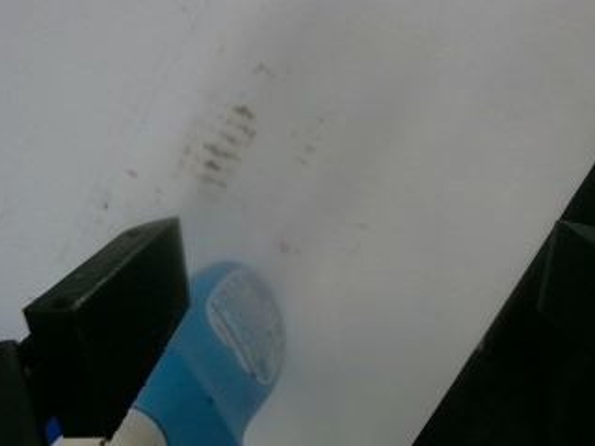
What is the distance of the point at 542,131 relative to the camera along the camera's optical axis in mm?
277

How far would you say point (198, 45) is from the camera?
0.973 feet

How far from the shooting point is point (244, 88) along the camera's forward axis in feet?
0.969

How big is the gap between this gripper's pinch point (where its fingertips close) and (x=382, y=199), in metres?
0.186

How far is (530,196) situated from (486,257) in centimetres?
5.5

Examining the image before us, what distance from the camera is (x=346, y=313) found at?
11.83 inches

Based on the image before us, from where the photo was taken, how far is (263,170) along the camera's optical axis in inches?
11.73

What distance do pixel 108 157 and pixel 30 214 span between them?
2.97 inches

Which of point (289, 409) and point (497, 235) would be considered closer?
point (497, 235)

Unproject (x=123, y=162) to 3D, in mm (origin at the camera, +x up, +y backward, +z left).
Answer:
(45, -307, 128)

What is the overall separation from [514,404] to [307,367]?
0.790 ft

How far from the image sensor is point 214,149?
0.300m

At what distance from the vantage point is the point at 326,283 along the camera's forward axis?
0.985ft

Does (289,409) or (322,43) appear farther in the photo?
(289,409)

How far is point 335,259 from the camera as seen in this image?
29.8 cm

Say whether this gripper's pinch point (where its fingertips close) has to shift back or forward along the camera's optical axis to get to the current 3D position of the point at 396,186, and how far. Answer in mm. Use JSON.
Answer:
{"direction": "forward", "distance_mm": 177}

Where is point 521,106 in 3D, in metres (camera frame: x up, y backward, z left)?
(0.083, -0.277, -0.160)

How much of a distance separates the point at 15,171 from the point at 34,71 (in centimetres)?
7.6

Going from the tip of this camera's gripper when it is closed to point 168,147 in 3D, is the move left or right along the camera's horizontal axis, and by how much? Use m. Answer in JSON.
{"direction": "left", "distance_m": 0.112}

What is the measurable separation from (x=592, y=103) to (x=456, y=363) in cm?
21.3

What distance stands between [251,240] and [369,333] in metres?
0.112

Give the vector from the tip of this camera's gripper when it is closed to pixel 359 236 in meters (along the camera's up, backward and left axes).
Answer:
(-0.003, -0.183, -0.029)

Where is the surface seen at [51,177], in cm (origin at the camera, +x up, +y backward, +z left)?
(3.4, -31.3, 18.4)

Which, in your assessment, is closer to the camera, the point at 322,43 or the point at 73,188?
the point at 322,43

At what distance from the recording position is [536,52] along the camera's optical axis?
10.80 inches
